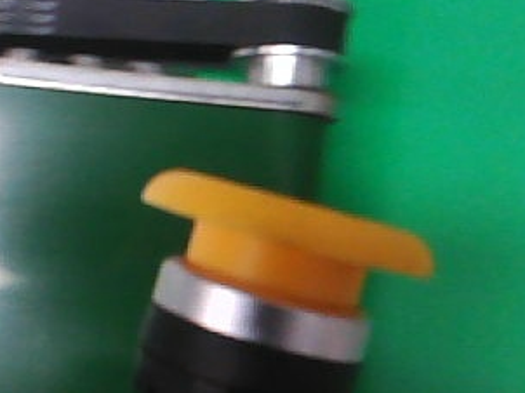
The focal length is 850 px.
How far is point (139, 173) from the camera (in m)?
0.190
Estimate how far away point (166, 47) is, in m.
0.200
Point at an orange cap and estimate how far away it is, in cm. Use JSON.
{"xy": [301, 253], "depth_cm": 10.8}
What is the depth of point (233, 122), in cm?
19.2
